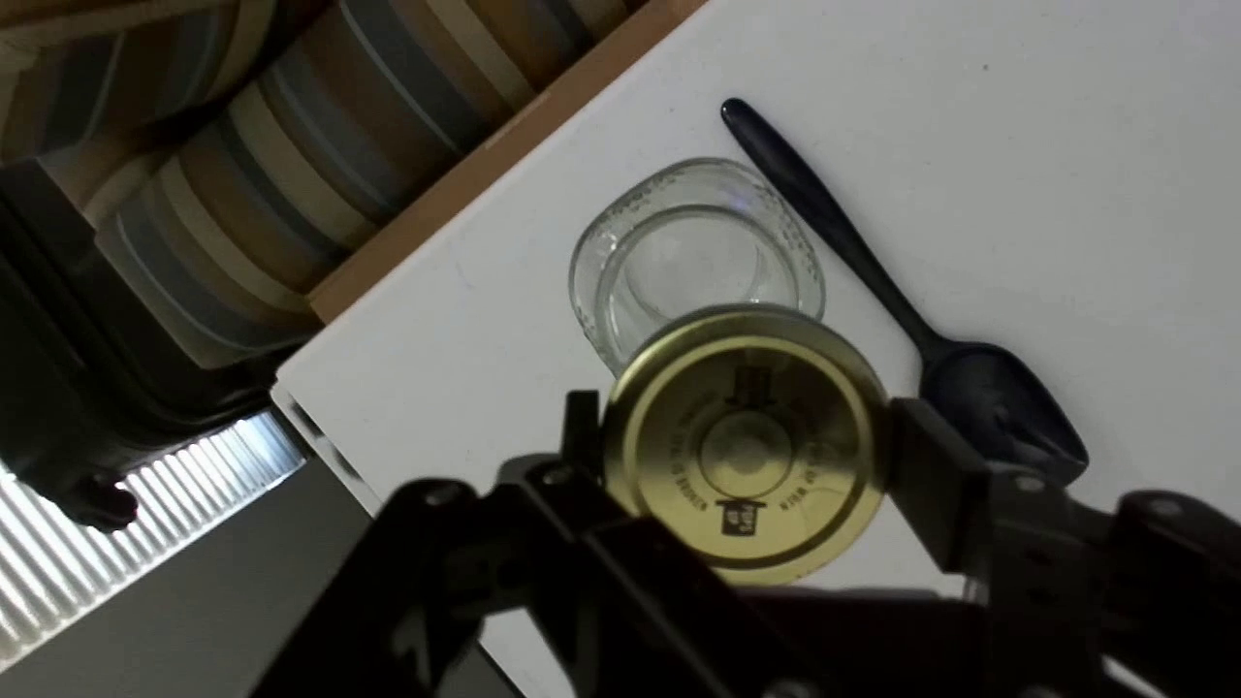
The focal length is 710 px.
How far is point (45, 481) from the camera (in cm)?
70.1
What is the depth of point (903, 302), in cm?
36.3
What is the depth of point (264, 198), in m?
0.441
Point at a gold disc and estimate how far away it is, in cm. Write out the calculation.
Pixel: (747, 403)
Opposite edges: (637, 355), (870, 519)
Span in pixels = √((870 − 637)² + (519 − 355)²) = 285 px
Real span ≈ 6.2 cm
Depth = focal length × real span / span in pixels = 710 × 6.2 / 285 = 15.4 cm
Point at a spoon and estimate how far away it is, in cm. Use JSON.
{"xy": [980, 386], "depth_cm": 35.5}
